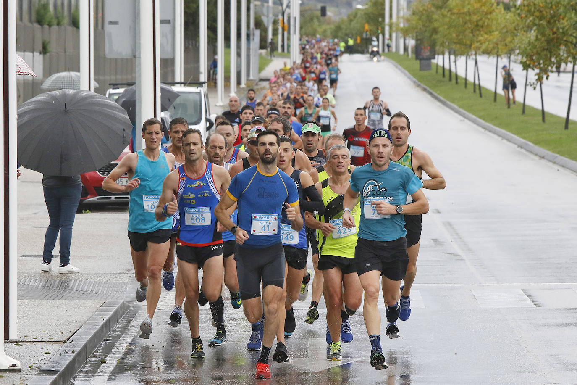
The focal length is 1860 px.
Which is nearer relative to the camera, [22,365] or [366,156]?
[22,365]

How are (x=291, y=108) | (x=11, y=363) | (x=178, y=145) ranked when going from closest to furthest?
(x=11, y=363), (x=178, y=145), (x=291, y=108)

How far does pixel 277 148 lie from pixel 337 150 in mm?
1844

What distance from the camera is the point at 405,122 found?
18.7m

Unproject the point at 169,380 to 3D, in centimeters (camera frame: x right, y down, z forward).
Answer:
(-94, 147, 1462)

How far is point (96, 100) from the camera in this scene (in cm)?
2136

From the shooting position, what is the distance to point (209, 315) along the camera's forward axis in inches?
782

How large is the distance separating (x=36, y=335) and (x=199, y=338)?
1.43 meters

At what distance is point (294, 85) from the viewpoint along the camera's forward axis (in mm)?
63406

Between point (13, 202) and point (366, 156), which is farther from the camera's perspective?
point (366, 156)

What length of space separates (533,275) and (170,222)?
22.4ft

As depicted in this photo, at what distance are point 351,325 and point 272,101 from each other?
27938 mm

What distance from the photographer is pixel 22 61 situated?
1256 inches

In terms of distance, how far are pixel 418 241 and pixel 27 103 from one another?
17.6 ft

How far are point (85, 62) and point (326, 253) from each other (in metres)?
19.5

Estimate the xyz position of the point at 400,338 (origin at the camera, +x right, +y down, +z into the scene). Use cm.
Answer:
(105, 137, 1747)

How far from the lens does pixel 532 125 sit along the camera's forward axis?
236ft

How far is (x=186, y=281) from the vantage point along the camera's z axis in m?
16.3

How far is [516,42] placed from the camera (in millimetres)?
63687

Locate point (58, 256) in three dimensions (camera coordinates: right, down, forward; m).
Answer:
(-3.07, 0.86, 24.89)

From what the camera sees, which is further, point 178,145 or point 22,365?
point 178,145

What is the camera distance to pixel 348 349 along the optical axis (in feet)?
54.8

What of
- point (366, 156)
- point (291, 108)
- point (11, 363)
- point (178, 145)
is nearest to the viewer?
point (11, 363)
